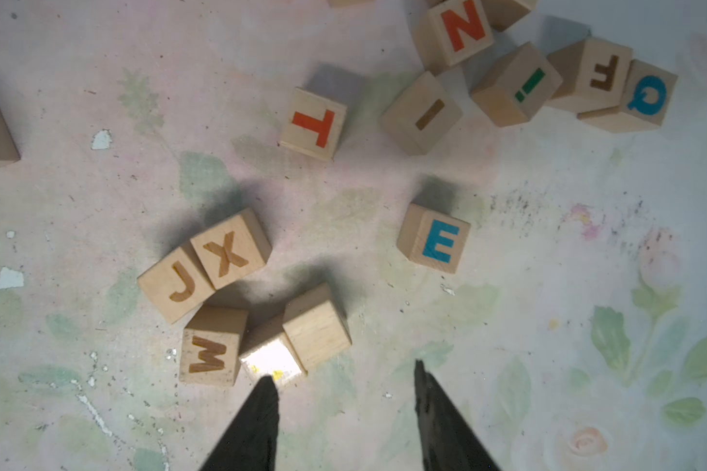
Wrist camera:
[INFO] the pale wooden letter block seen at (213, 333) breadth: 1.2 in
